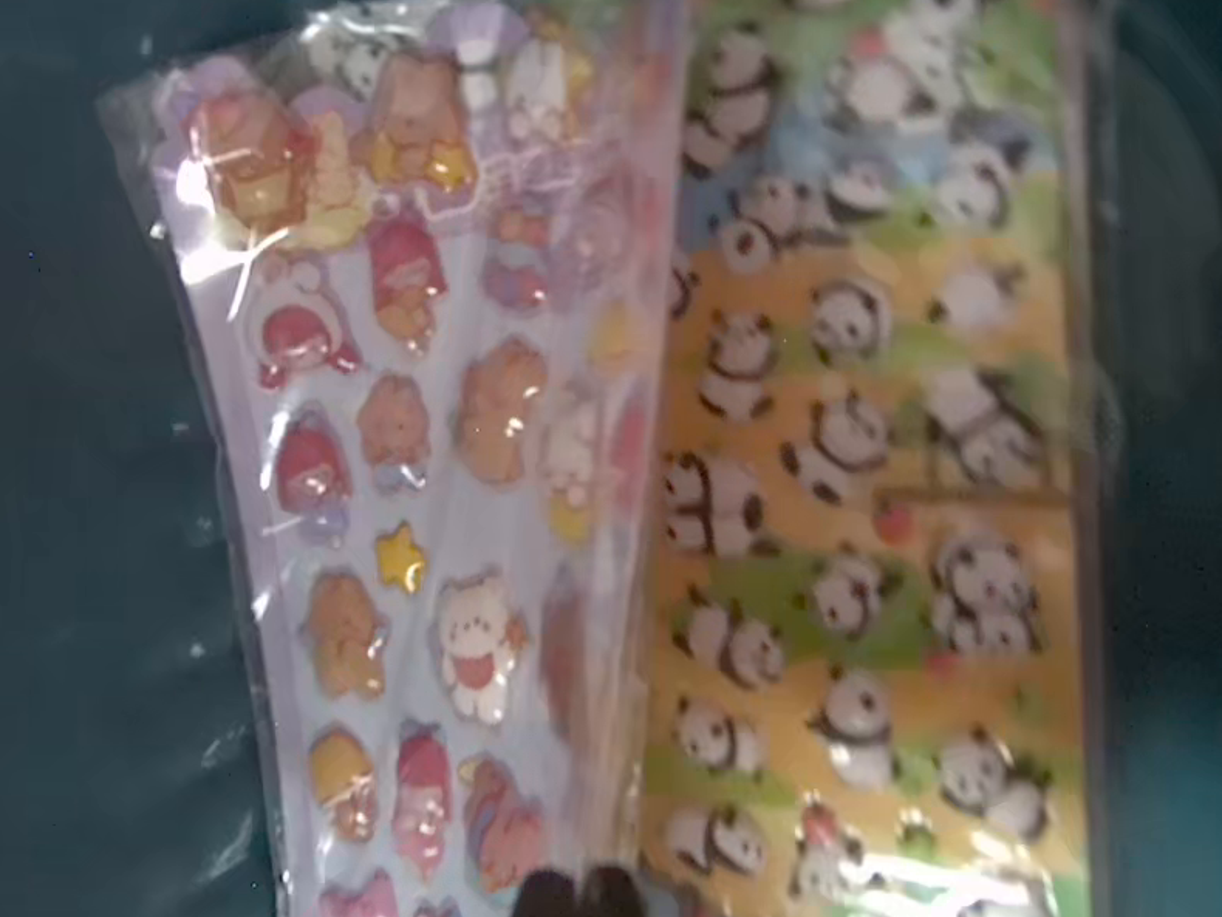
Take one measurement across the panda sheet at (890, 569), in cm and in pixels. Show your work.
Real span: about 4.9 cm
Endpoints: (651, 573), (1089, 566)
Span in the image = sqrt((1089 - 651)^2 + (573 - 566)^2) = 438 px
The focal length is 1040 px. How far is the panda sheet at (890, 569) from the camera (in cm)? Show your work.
Depth = focal length * real span / span in the image = 1040 * 4.9 / 438 = 11.6 cm
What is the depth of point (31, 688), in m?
0.135
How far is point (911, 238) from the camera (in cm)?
11.7
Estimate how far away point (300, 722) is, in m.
0.156
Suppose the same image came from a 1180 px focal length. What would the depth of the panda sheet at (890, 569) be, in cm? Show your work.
Depth = focal length * real span / span in the image = 1180 * 4.9 / 438 = 13.2 cm
